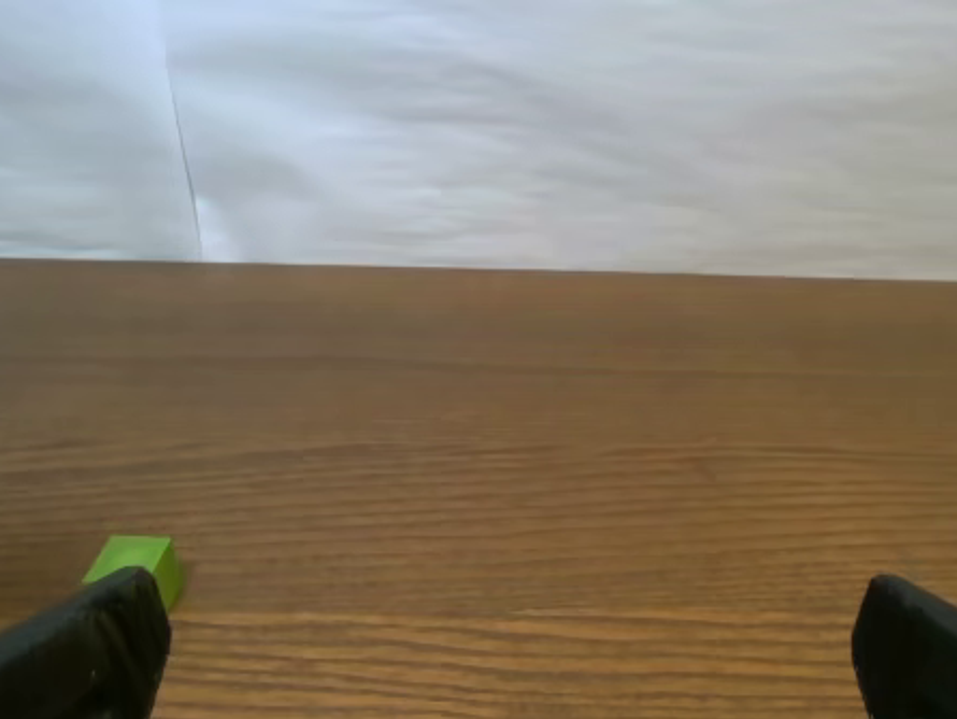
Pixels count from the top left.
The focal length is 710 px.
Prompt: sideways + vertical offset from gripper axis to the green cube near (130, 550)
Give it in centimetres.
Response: Left by 16.7 centimetres / down by 13.0 centimetres.

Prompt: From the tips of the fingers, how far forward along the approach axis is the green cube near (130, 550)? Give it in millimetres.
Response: 160 millimetres.

